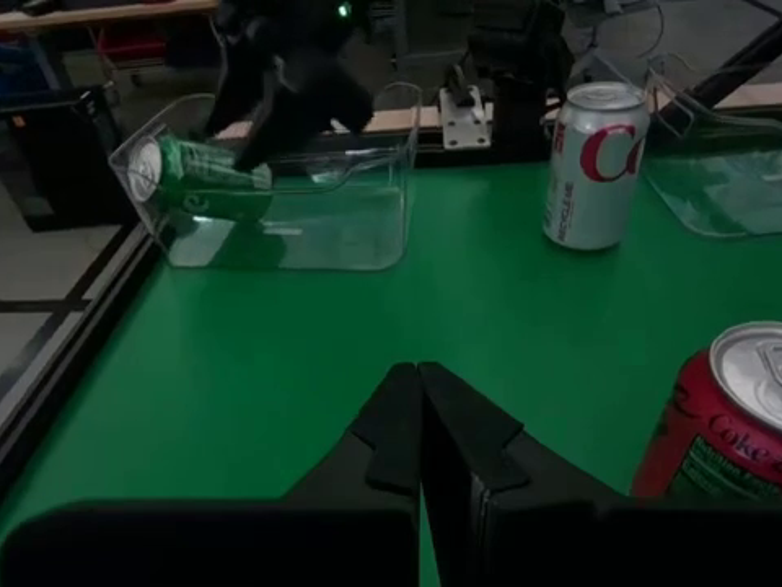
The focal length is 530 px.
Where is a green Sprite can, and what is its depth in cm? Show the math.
Position in the image: (183, 176)
Edges: (129, 163), (272, 196)
Size in pixels = sqrt((272 - 129)^2 + (196 - 163)^2) = 147 px
Real size ≈ 13.0 cm
Depth = focal length * real size / size in pixels = 530 * 13.0 / 147 = 46.9 cm
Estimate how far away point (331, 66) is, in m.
0.35
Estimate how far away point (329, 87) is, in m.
0.34
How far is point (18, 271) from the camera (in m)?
2.13
